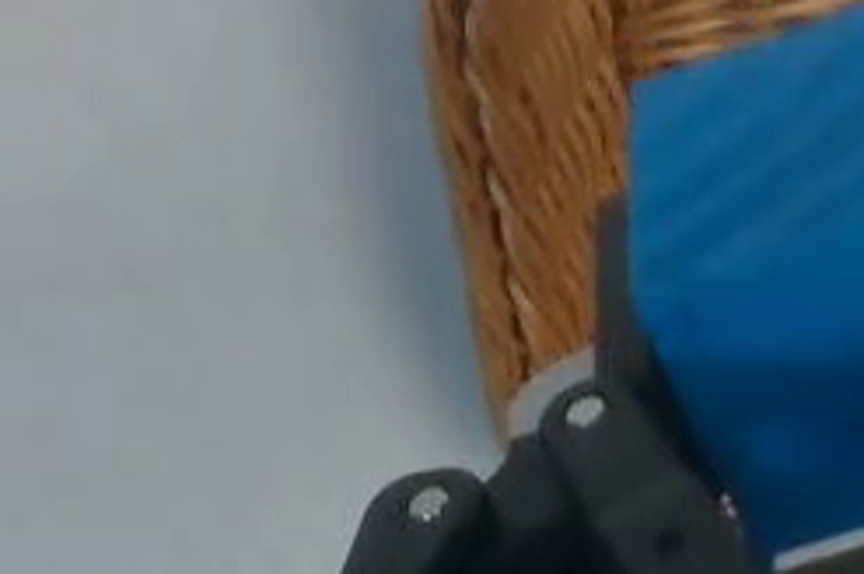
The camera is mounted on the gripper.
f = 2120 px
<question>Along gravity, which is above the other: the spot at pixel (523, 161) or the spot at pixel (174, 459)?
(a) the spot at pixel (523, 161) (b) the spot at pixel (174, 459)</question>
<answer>(a) the spot at pixel (523, 161)</answer>
